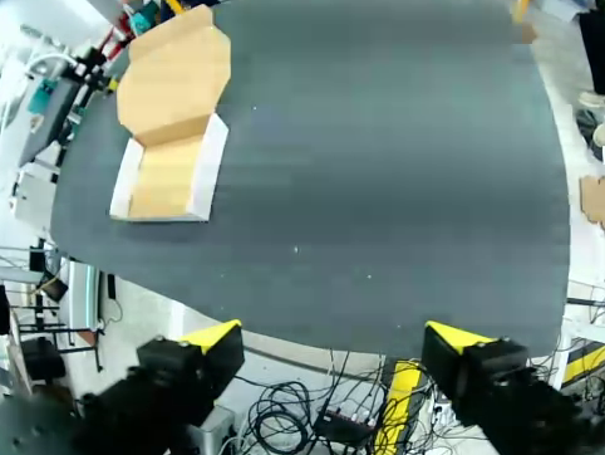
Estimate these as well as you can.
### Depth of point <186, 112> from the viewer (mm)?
336

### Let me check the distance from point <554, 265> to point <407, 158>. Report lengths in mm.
232

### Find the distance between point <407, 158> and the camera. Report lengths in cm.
28.2

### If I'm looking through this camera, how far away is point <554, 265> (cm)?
20.4

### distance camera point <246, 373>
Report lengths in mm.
945

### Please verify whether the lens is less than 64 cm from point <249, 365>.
Nope.

